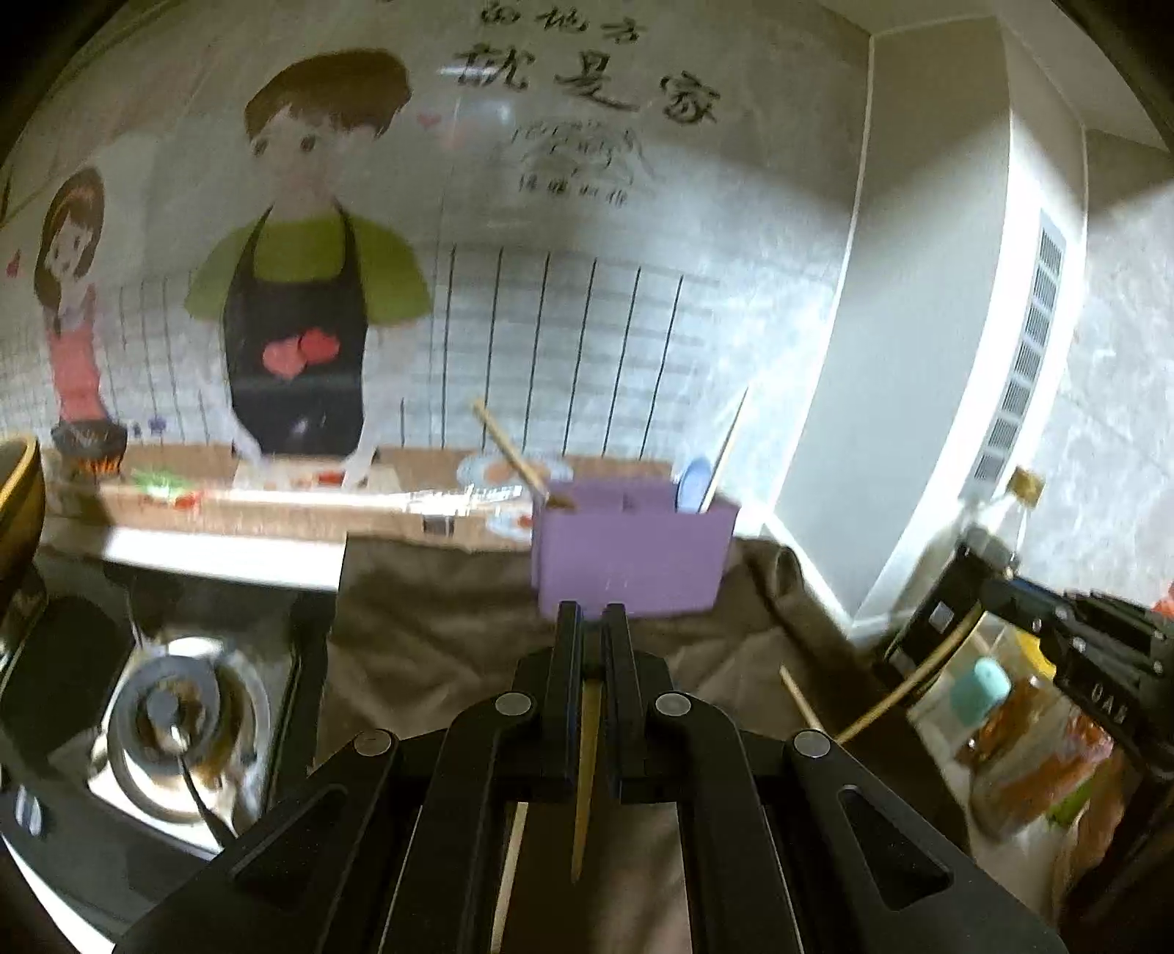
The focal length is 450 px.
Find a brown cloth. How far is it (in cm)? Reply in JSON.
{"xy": [434, 627], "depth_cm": 36.4}
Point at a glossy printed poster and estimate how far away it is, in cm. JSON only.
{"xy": [279, 230], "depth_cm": 28.0}
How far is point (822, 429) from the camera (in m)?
0.446
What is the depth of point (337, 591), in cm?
37.3
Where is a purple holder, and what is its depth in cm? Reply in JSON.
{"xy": [625, 548], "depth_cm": 38.4}
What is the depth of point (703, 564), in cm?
41.4
